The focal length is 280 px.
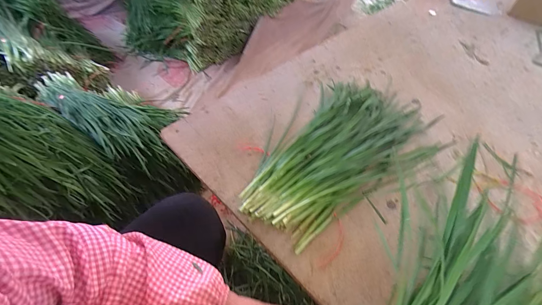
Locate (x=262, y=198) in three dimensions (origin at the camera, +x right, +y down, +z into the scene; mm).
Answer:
(-15, 79, 475)

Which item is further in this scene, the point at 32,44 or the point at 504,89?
the point at 32,44

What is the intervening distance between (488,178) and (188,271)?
1.906 feet

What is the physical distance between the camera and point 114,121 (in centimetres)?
76.2

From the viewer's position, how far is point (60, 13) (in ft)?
3.600

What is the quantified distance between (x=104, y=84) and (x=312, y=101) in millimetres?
789

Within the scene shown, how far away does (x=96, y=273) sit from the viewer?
0.982ft

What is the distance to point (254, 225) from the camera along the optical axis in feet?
1.537

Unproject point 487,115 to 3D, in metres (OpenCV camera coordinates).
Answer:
(0.530, -0.091, 0.680)

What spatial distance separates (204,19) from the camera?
1086 mm

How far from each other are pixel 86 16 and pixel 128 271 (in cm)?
152.0

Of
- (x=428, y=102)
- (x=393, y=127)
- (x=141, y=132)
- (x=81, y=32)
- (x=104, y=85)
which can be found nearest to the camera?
(x=393, y=127)

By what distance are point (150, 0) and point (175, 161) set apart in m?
0.817

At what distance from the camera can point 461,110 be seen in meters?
0.684

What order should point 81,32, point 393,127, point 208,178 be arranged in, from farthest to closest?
point 81,32
point 393,127
point 208,178

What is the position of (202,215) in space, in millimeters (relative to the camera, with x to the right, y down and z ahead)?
(-105, 96, 424)

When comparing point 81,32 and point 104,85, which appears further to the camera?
point 81,32

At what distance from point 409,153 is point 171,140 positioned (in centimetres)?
48.7

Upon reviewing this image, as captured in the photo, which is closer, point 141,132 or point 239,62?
point 141,132

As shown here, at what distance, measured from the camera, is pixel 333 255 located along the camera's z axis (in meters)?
0.447

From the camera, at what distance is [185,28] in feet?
3.811

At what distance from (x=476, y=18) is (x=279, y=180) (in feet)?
3.273

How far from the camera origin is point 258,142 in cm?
57.1
